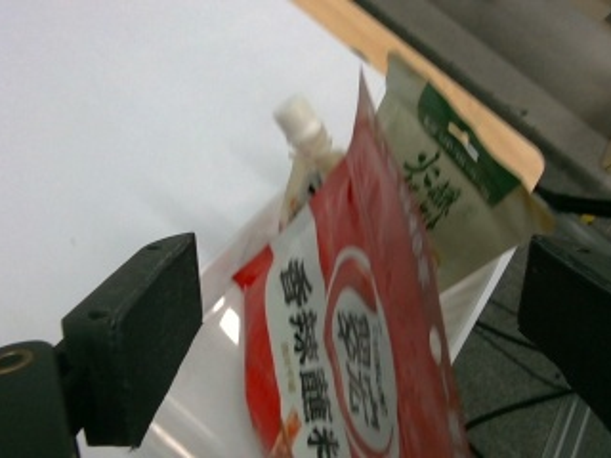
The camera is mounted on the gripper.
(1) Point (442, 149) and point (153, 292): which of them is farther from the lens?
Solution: point (442, 149)
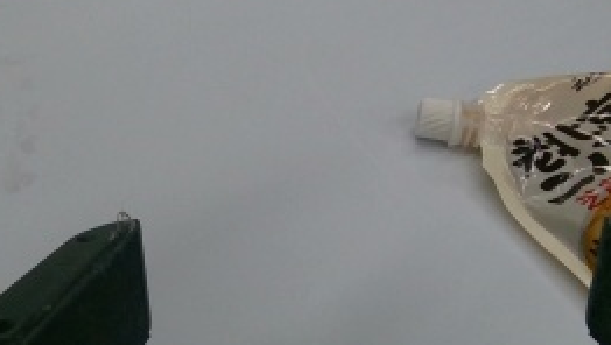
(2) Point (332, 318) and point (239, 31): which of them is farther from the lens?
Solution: point (239, 31)
